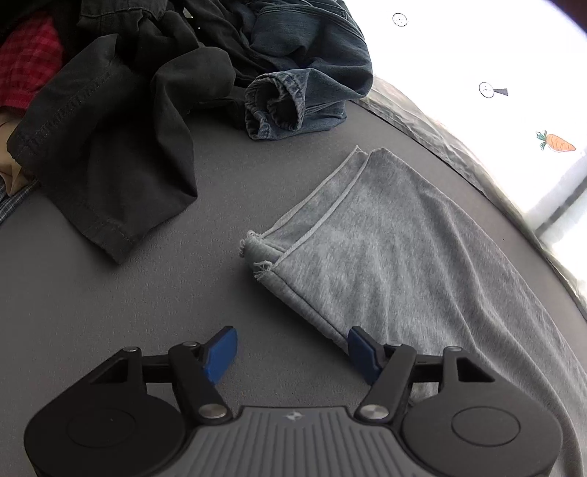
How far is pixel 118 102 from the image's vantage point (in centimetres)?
18.0

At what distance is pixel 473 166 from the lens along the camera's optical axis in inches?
14.73

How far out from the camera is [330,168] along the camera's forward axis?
29.0 centimetres

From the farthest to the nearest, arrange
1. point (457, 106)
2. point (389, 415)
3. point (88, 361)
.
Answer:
point (457, 106) → point (88, 361) → point (389, 415)

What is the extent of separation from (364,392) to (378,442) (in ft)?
0.423

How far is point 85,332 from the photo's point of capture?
14.0 cm

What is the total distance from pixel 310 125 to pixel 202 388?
0.333 m

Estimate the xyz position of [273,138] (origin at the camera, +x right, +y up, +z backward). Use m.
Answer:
(-0.023, 0.150, -0.292)

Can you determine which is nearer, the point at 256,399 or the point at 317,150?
the point at 256,399

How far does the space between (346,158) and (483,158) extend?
0.936 feet

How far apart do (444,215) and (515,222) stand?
242mm

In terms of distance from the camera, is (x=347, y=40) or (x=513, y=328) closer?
(x=513, y=328)

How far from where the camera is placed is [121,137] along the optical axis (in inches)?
8.14

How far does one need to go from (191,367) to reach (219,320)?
9.2 centimetres

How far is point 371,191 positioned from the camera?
0.887ft

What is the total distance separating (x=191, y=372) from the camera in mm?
78

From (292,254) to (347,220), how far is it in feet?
0.243

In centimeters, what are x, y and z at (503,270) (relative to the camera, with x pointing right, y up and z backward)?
(23.7, -0.3, -24.3)

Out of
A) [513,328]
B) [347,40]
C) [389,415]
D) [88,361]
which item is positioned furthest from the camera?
[347,40]

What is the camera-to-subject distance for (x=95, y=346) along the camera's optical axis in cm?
13.8

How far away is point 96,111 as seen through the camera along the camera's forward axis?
165 mm

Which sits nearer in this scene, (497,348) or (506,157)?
(497,348)

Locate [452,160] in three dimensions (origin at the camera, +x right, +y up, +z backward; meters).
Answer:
(0.274, 0.185, -0.387)
